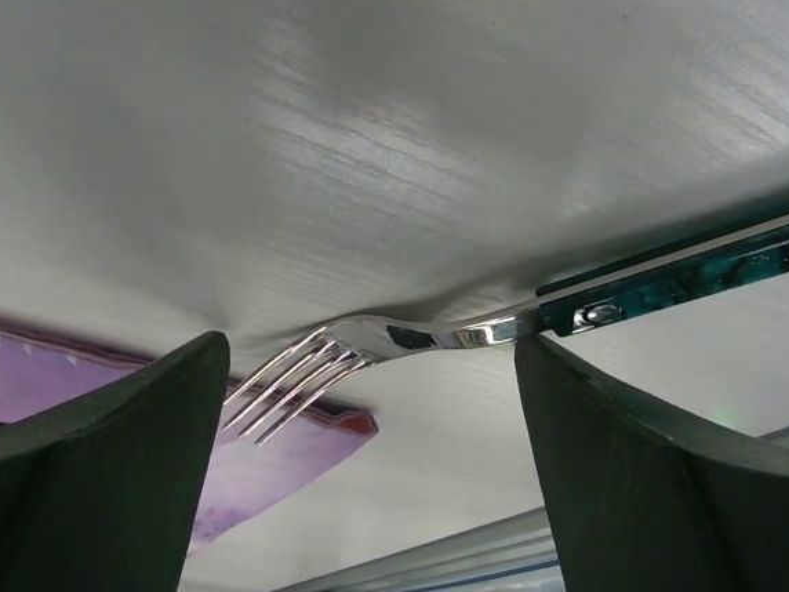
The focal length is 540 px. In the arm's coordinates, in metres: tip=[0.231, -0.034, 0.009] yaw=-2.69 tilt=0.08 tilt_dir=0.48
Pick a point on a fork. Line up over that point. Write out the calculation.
Fork: pixel (400, 337)
Spot straight below the gripper: (371, 338)
Offset right in the image ≈ 0.008 m
Offset up in the image ≈ 0.006 m
Image right, in the arm's axes = (cos(yaw), sin(yaw)) = (cos(-2.69), sin(-2.69)) = (-0.900, -0.436)
Image up, in the arm's axes = (-sin(yaw), cos(yaw)) = (0.436, -0.900)
Move = offset right × image right + offset up × image up = 0.008 × (-0.900, -0.436) + 0.006 × (0.436, -0.900) = (-0.005, -0.009) m
Goal = tip + move = (0.231, -0.034) + (-0.005, -0.009) = (0.226, -0.043) m
Length of the move = √((-0.005)² + (-0.009)²) = 0.010 m
Lined up before moving (within 0.02 m)? 0.010 < 0.02, so yes
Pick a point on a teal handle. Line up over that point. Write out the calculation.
Teal handle: pixel (688, 282)
Spot straight below the gripper: (371, 338)
Offset right in the image ≈ 0.071 m
Offset up in the image ≈ 0.036 m
Image right, in the arm's axes = (cos(yaw), sin(yaw)) = (cos(-2.69), sin(-2.69)) = (-0.900, -0.436)
Image up, in the arm's axes = (-sin(yaw), cos(yaw)) = (0.436, -0.900)
Move = offset right × image right + offset up × image up = 0.071 × (-0.900, -0.436) + 0.036 × (0.436, -0.900) = (-0.048, -0.063) m
Goal = tip + move = (0.231, -0.034) + (-0.048, -0.063) = (0.183, -0.097) m
Length of the move = √((-0.048)² + (-0.063)²) = 0.079 m
Lined up before moving (within 0.02 m)? 0.079 ≥ 0.02, so no
